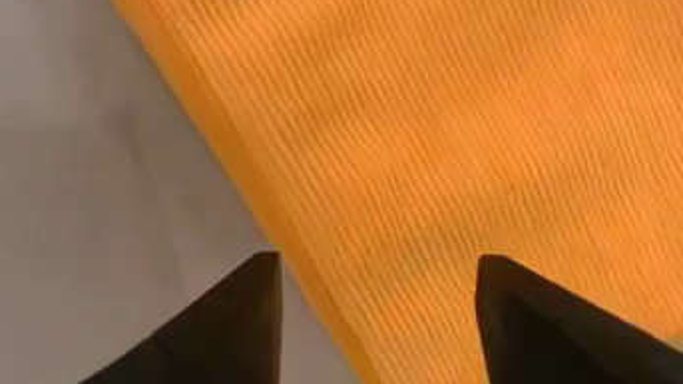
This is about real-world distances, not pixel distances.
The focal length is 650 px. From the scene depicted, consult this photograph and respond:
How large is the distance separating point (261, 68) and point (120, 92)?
0.032 m

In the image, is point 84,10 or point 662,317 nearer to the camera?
point 84,10

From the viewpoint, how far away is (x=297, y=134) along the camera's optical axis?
0.141 metres

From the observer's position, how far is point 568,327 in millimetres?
79

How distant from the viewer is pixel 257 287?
0.089 metres

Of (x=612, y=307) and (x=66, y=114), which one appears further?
(x=612, y=307)

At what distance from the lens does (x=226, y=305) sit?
0.083 meters

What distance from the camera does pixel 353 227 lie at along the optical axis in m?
0.148

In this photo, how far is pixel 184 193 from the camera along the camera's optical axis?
0.489 ft

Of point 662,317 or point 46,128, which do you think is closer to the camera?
point 46,128

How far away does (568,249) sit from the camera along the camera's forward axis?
0.158m

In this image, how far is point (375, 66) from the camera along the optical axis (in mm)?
142

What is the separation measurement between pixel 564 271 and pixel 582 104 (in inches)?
1.59

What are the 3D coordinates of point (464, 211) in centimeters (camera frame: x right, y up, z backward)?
(2.9, -0.5, -15.2)

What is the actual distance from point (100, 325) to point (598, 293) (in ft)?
0.394

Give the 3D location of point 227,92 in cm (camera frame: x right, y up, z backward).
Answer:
(-2.4, 2.1, -13.6)

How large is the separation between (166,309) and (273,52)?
66mm

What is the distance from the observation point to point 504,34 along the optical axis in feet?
0.480

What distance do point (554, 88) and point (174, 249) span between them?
0.316ft

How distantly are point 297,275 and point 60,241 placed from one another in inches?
2.14

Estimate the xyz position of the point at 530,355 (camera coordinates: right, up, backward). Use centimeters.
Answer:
(2.5, -2.2, -8.7)
